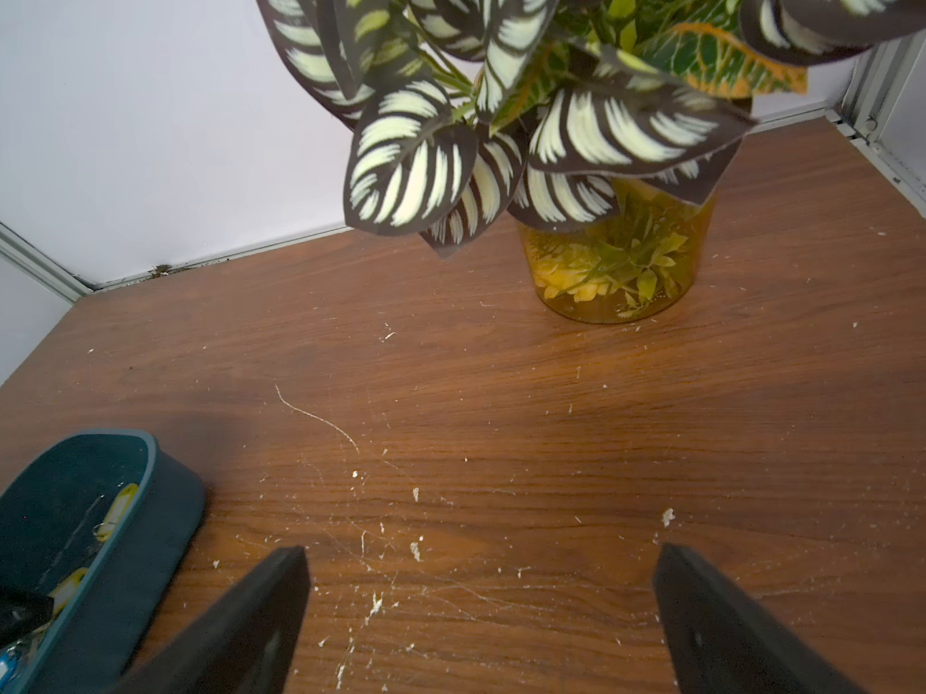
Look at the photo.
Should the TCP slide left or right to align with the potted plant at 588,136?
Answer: right
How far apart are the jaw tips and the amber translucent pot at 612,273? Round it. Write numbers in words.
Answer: twenty-four centimetres
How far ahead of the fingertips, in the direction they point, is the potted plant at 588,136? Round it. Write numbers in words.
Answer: seven centimetres
